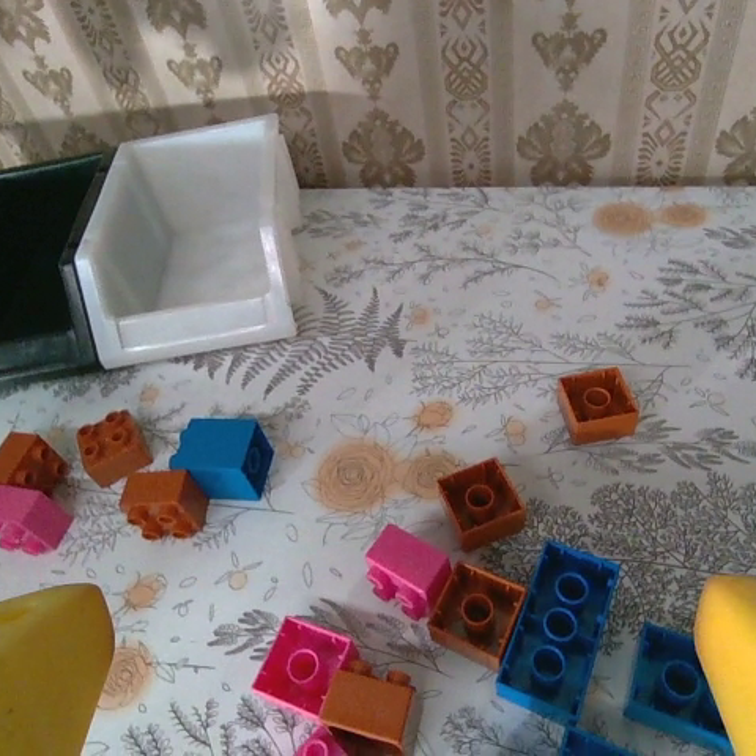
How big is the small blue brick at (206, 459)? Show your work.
Actual size ≈ 5.2 cm
Edges: (170, 459), (271, 459)
Size in pixels = 271 - 170 = 101 px
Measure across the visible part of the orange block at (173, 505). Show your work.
Actual size ≈ 4.2 cm
Edges: (120, 505), (207, 505)
Size in pixels = 207 - 120 = 87 px
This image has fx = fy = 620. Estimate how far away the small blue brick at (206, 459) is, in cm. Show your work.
Distance = focal length · actual size / size in pixels = 620 · 5.2 / 101 = 31.9 cm
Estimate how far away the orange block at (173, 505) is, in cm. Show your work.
Distance = focal length · actual size / size in pixels = 620 · 4.2 / 87 = 29.9 cm
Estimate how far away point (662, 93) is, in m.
0.420
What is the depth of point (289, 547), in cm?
30.7
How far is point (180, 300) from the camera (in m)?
0.443
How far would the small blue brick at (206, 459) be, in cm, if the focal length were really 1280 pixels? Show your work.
Distance = focal length · actual size / size in pixels = 1280 · 5.2 / 101 = 65.9 cm
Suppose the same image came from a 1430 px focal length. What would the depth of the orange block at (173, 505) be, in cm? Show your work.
Distance = focal length · actual size / size in pixels = 1430 · 4.2 / 87 = 69.0 cm
